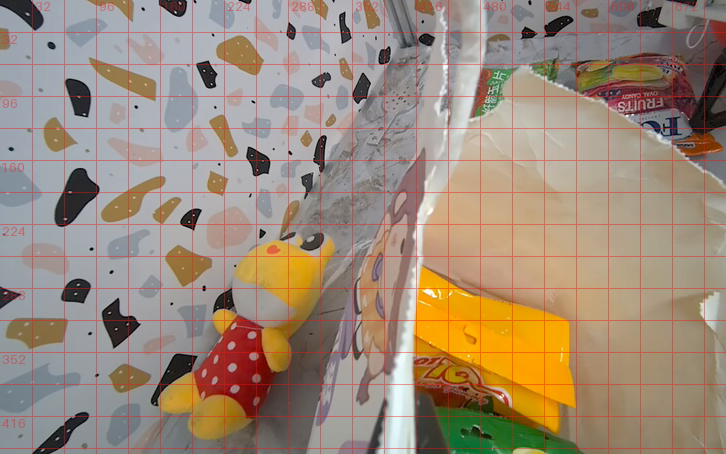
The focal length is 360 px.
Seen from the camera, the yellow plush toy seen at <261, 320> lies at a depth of 38.6 cm.
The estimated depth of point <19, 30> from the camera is 32.9 cm.
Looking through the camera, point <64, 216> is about 37.2 cm away.
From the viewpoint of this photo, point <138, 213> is 41.8 cm away.
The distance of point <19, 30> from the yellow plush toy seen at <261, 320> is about 30.0 cm.
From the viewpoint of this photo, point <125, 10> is 37.9 cm away.
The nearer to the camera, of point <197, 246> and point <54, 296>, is point <54, 296>.
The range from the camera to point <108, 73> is 37.8 cm.
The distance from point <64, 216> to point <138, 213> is 5.9 cm.
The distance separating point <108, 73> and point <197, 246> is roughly 19.1 cm.
